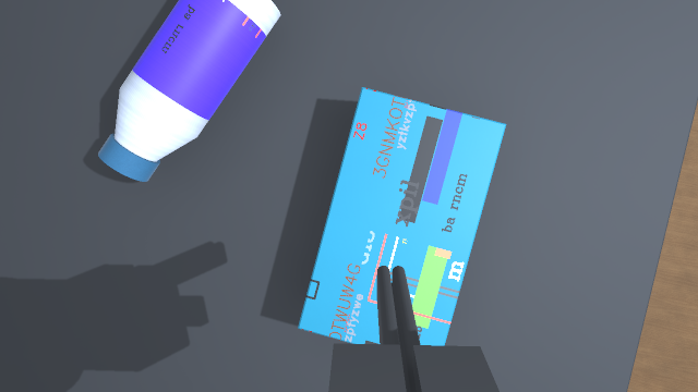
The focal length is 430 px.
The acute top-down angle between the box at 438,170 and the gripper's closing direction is 76 degrees.
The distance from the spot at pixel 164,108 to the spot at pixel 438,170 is 14.8 cm.
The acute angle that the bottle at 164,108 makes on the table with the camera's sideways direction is 55 degrees.
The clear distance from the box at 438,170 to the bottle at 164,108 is 6.5 cm.
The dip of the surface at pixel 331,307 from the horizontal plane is 0 degrees.
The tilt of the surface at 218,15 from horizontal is 19 degrees.
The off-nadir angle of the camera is 3 degrees.
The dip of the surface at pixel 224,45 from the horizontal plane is 44 degrees.
